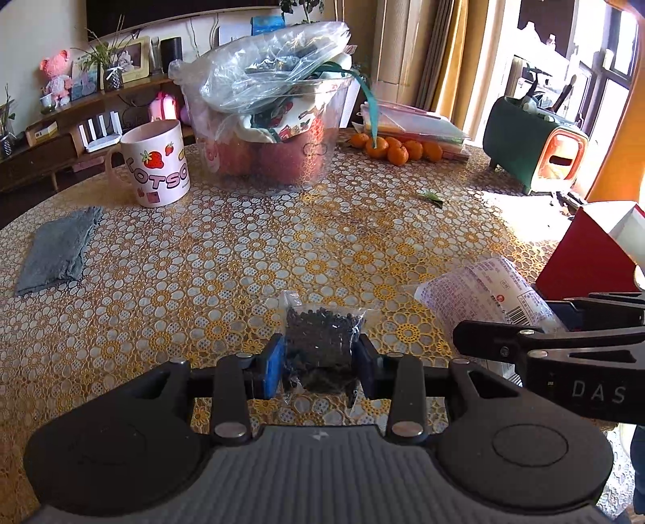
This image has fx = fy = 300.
> Point <403, 367> is it farther from camera than point <544, 306>? Format: JSON
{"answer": false}
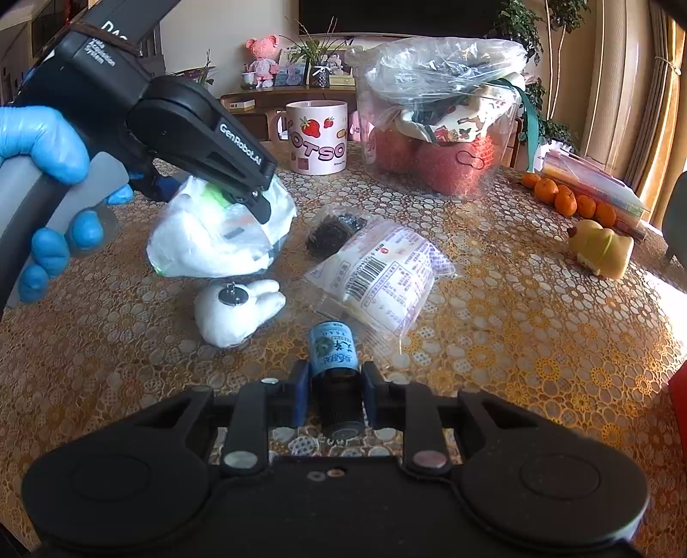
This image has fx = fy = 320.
> Point <519, 393> is it farther from camera than point <191, 41>? Format: JSON
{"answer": false}
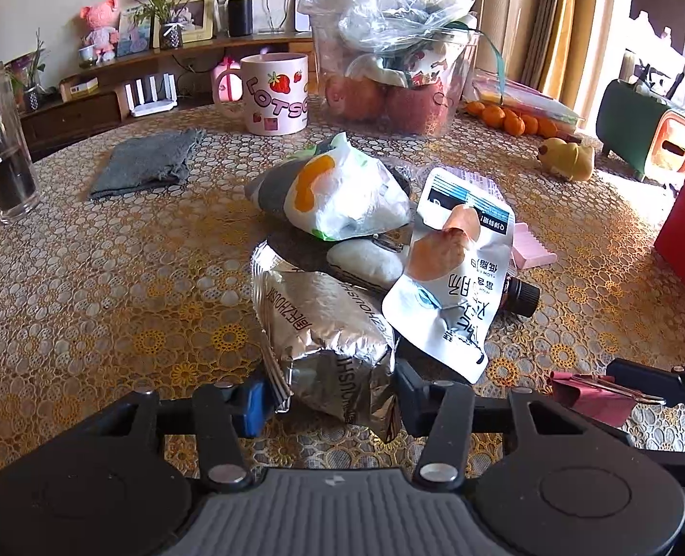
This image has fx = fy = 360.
> Point <517, 138> is it farther from camera than point <247, 97>? Format: JSON
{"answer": true}
